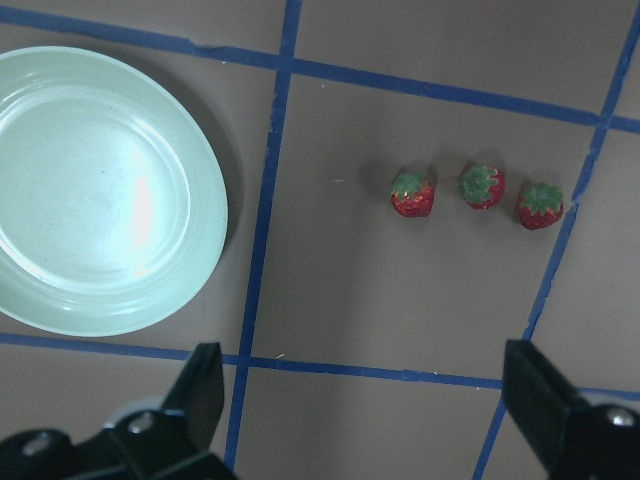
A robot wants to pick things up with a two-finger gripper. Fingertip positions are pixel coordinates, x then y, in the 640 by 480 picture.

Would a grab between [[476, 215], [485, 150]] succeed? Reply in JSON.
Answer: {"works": true}

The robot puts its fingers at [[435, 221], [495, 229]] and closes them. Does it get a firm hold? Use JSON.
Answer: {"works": false, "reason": "misses"}

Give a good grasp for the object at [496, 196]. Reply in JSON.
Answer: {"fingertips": [[456, 213], [498, 153]]}

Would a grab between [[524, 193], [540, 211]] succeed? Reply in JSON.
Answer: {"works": false, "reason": "too_narrow"}

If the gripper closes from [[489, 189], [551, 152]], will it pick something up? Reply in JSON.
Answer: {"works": false, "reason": "misses"}

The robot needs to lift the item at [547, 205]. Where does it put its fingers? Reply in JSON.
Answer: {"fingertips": [[510, 235], [554, 170]]}

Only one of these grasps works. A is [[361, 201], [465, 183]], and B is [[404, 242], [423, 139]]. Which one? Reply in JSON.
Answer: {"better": "B", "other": "blocked"}

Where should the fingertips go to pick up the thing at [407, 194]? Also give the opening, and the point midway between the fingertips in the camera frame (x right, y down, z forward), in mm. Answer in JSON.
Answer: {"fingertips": [[382, 216], [436, 166]], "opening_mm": 53, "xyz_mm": [59, -34, 344]}

